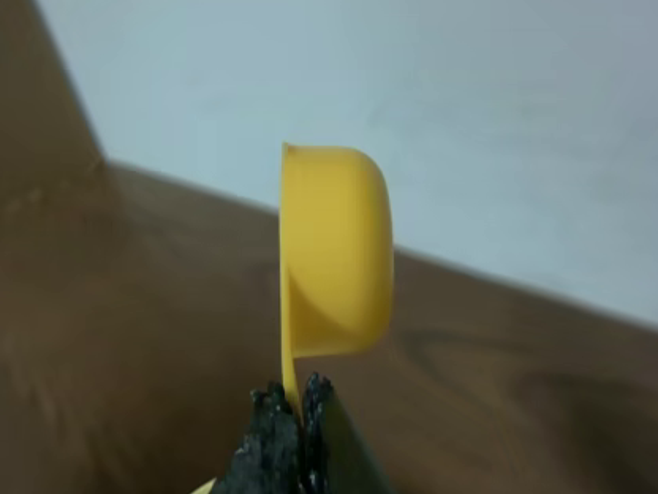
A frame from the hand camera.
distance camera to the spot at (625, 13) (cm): 32.0
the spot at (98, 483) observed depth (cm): 37.4
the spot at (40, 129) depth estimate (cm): 80.7
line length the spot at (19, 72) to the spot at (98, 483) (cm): 67.1
